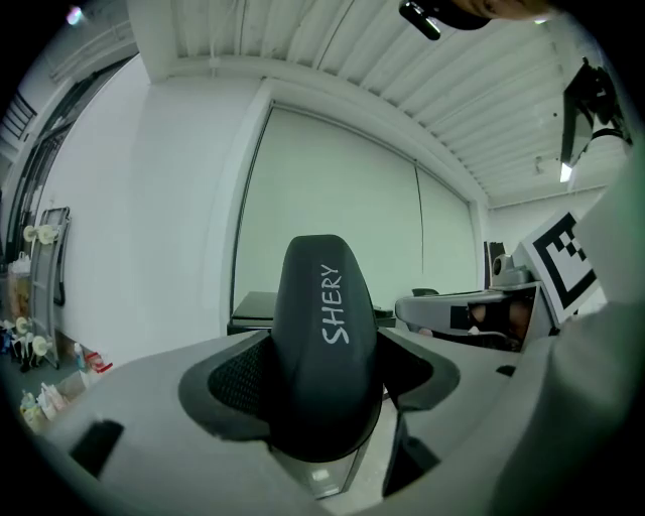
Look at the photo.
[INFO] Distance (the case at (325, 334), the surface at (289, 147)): 1411mm.
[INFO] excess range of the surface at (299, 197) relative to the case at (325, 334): 1007mm.
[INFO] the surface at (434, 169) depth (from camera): 1810mm.
